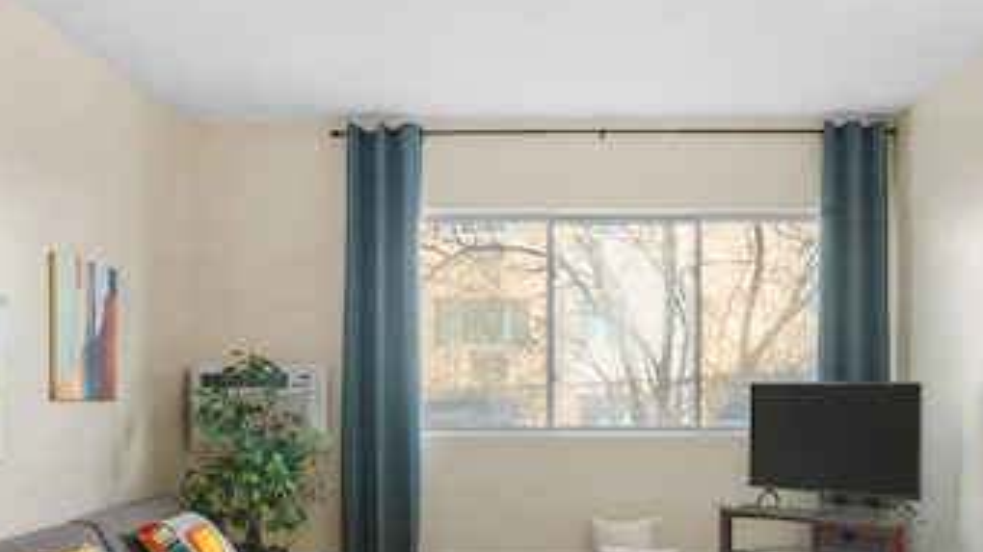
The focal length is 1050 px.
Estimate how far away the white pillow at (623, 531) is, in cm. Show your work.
Endpoints: (590, 533), (656, 531)
Physical size ≈ 36.9 cm
Apparent size = √((656 − 590)² + (533 − 531)²) = 66 px
Depth = focal length × physical size / apparent size = 1050 × 36.9 / 66 = 587.0 cm
